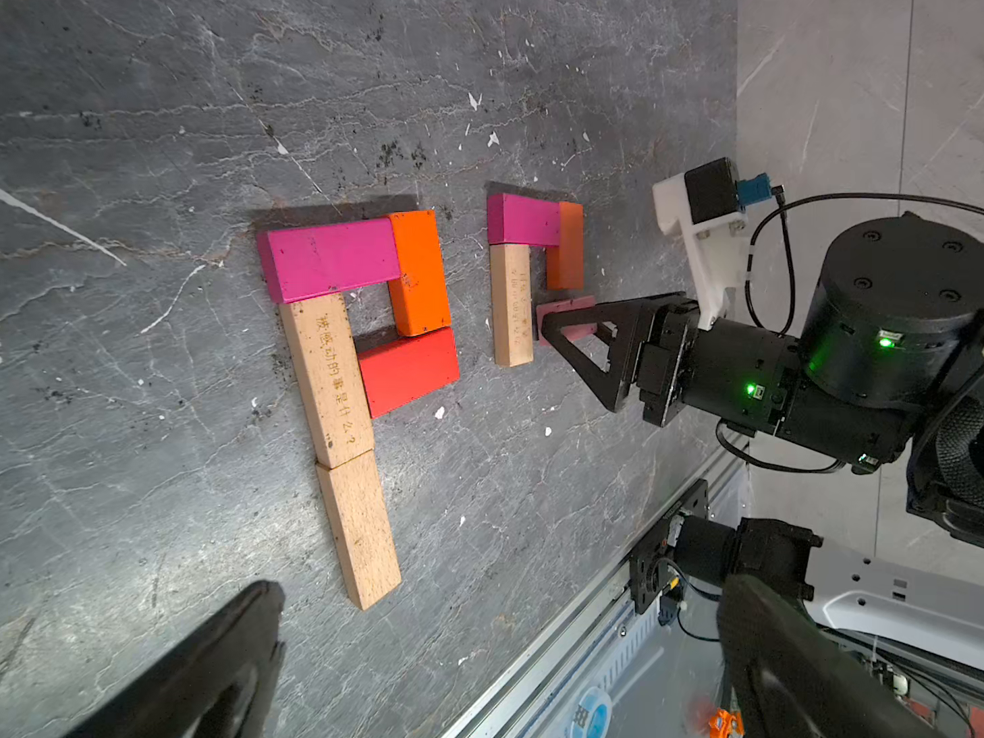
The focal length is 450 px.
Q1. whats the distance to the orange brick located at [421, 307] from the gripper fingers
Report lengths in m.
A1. 0.168

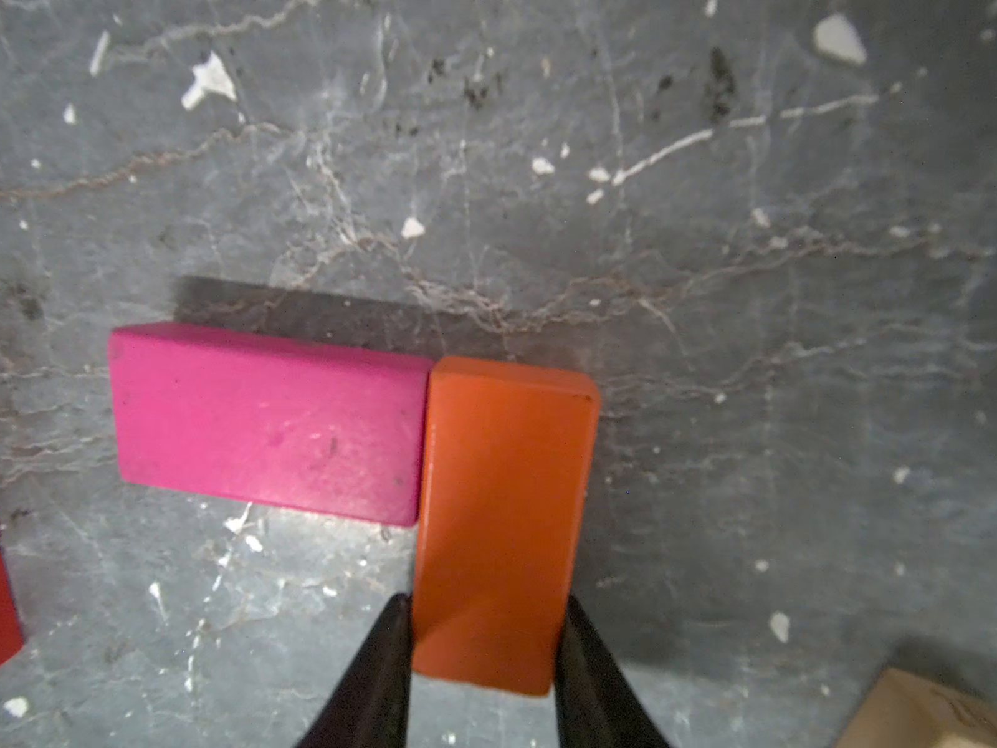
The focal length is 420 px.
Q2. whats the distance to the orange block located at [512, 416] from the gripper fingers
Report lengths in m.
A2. 0.049

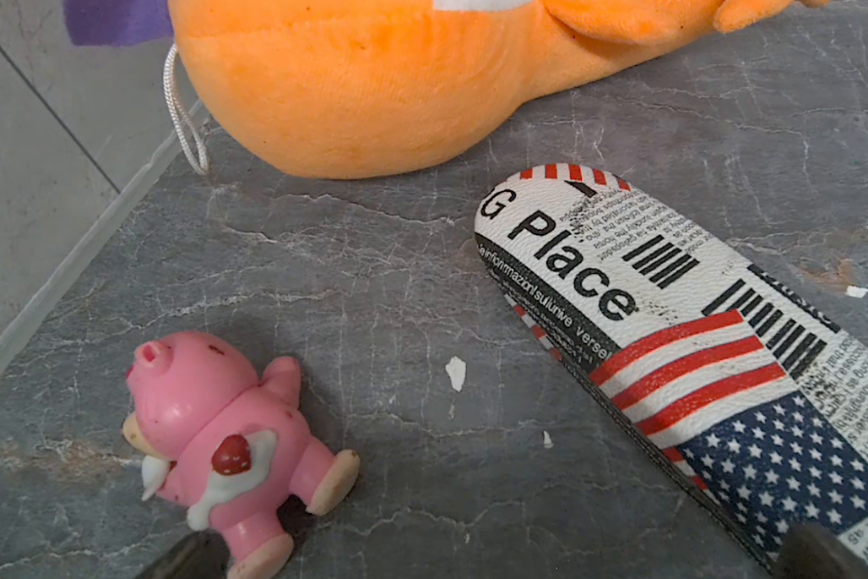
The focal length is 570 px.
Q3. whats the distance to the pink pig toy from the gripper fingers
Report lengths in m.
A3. 0.083

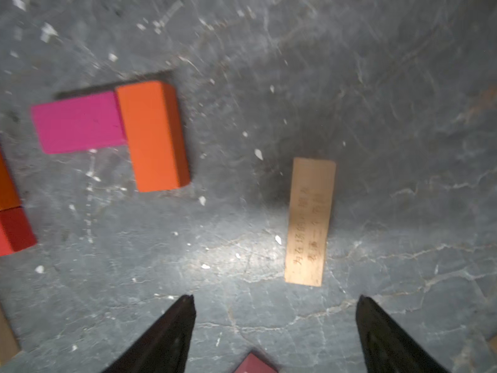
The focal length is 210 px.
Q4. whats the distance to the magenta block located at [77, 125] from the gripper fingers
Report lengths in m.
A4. 0.160

